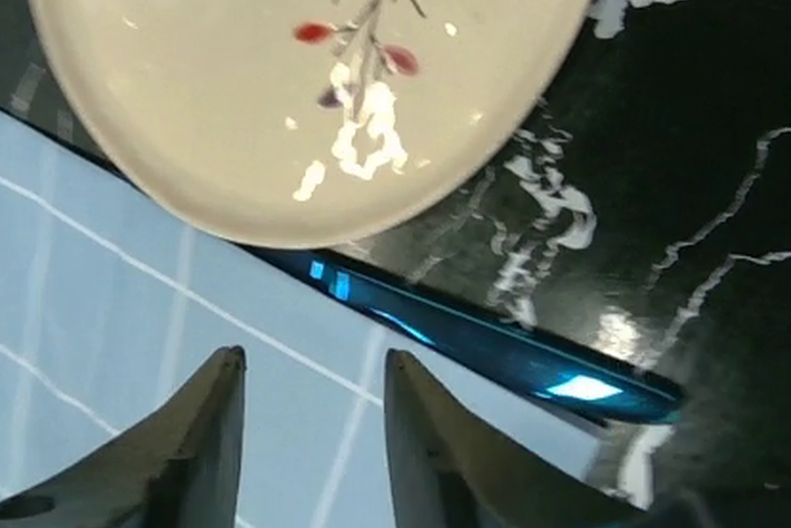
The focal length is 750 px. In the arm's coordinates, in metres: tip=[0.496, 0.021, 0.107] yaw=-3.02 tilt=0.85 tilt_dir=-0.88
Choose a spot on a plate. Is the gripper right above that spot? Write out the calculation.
Plate: at (306, 6)
Where the gripper would land: (476, 281)
Offset right in the picture ≈ -0.053 m
Offset up in the picture ≈ 0.083 m
Picture right, in the arm's axes = (cos(yaw), sin(yaw)) = (cos(-3.02), sin(-3.02)) = (-0.993, -0.121)
Picture up, in the arm's axes = (-sin(yaw), cos(yaw)) = (0.121, -0.993)
Move = offset right × picture right + offset up × picture up = -0.053 × (-0.993, -0.121) + 0.083 × (0.121, -0.993) = (0.063, -0.076) m
New position = tip + move = (0.496, 0.021) + (0.063, -0.076) = (0.559, -0.055) m
Length of the move = √(0.063² + (-0.076)²) = 0.099 m
Lined up (within 0.02 m)? 0.099 ≥ 0.02, so no
